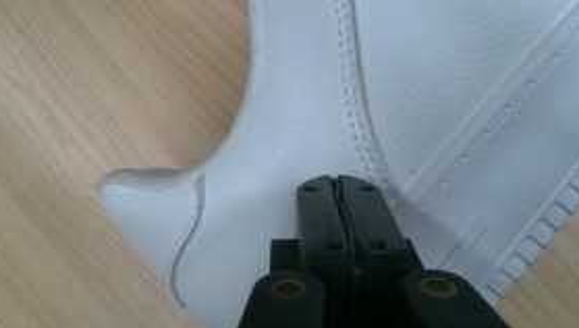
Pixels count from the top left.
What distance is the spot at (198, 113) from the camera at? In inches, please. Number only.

8

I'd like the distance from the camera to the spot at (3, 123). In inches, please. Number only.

8

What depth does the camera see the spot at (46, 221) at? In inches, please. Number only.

8

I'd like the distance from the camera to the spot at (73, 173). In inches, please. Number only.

8

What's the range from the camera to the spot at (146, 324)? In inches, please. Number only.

8

